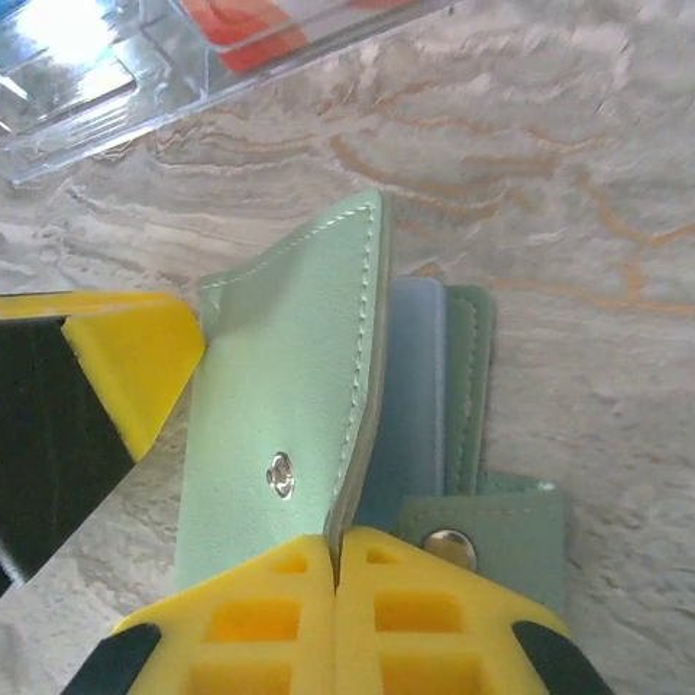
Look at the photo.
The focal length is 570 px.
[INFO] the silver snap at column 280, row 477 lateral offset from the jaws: Left: 0.4 inches
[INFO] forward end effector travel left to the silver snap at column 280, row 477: 1.0 inches
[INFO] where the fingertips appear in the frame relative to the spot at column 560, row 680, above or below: Above
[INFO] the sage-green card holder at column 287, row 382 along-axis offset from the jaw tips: 1.4 inches
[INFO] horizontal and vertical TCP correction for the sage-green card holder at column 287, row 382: Left: 0.4 inches and up: 0.6 inches
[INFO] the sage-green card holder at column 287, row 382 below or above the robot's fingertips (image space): Above
